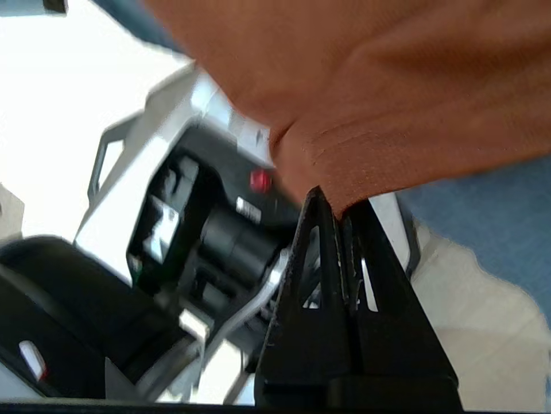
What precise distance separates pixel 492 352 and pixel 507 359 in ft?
0.097

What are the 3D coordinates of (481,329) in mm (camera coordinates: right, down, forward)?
(394, 233, 676)

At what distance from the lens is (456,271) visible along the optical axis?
67.7 cm

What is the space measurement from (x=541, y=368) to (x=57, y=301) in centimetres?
78.5

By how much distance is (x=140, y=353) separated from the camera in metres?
0.306

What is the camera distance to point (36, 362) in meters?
0.242

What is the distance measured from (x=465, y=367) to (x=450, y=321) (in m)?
0.101

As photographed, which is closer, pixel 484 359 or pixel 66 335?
pixel 66 335

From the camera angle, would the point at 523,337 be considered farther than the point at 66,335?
Yes

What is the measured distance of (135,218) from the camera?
2.052 feet

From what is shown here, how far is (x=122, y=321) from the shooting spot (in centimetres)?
31.4

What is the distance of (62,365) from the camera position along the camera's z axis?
10.01 inches

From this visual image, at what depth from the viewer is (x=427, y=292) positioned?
71.3 centimetres

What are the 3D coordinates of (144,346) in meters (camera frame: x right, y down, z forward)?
(-0.107, 0.115, 0.312)

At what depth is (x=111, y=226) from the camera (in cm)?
64.7

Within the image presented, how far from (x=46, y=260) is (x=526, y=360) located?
77.9 centimetres

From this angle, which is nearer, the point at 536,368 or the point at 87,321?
the point at 87,321

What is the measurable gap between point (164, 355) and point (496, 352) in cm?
64.2

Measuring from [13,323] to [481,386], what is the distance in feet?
2.546

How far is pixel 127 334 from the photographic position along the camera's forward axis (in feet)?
1.012

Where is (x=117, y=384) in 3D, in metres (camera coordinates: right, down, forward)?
(-0.114, 0.129, 0.276)
